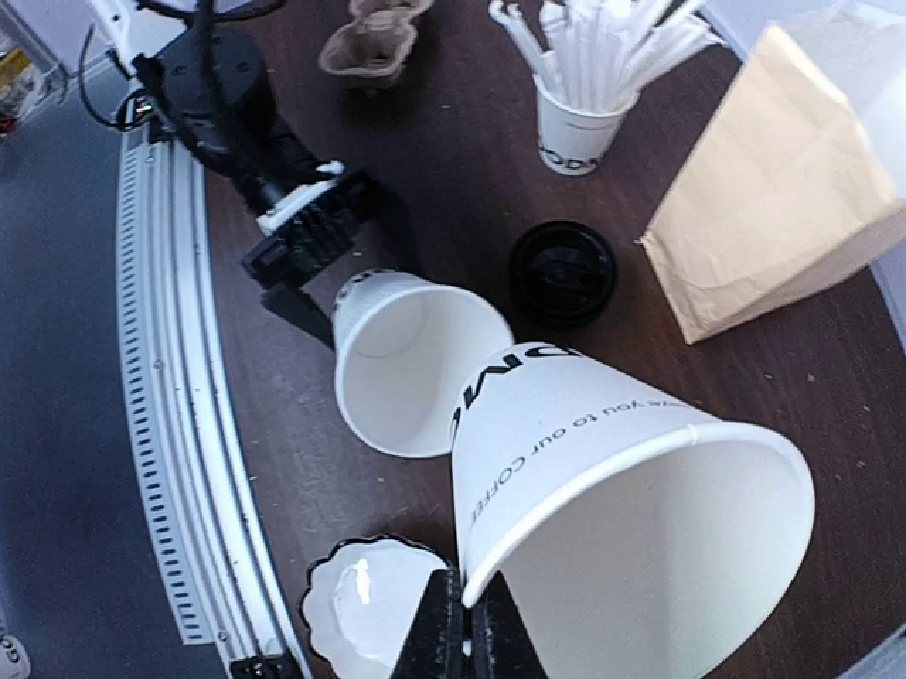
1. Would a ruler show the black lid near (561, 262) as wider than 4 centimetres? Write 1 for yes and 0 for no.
1
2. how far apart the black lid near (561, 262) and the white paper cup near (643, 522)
28.8 centimetres or so.
